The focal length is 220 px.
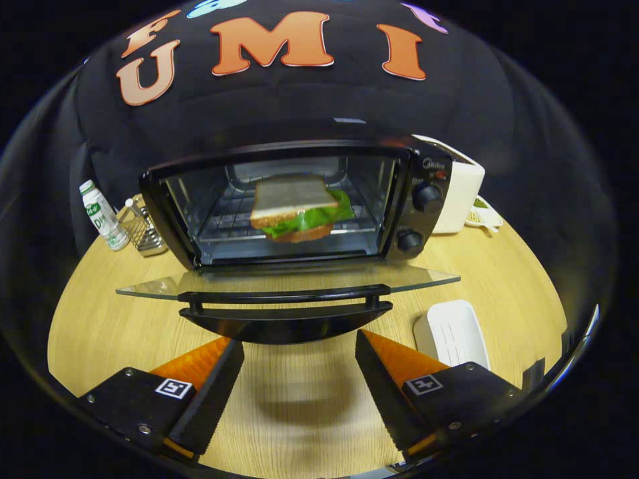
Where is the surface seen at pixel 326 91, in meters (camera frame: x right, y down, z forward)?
(0.034, -0.469, 0.468)

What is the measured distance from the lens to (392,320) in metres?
0.235

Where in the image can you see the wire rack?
[222,223]

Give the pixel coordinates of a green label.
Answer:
[102, 217]

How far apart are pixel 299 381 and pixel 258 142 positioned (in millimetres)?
272

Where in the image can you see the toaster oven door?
(289, 283)

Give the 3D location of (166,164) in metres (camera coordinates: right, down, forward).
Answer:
(-0.143, -0.085, 0.160)

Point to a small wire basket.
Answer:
(143, 229)

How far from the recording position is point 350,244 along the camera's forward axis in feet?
0.933

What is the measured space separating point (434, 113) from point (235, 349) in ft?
2.659

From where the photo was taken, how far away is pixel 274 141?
0.575ft

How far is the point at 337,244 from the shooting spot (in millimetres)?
283

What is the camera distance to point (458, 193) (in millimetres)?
302

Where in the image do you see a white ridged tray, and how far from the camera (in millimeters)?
(452, 333), 173 millimeters

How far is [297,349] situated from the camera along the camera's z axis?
8.09 inches

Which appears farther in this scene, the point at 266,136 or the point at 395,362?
the point at 266,136

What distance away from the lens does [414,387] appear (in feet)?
0.206

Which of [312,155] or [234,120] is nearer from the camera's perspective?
[312,155]

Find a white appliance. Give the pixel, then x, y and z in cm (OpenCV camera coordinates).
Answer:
(462,193), at (24.1, -8.9, 30.2)

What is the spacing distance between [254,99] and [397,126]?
42.7 cm

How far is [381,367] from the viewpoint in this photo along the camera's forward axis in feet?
0.306

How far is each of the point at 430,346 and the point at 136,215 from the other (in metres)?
0.431

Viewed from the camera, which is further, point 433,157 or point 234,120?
point 234,120
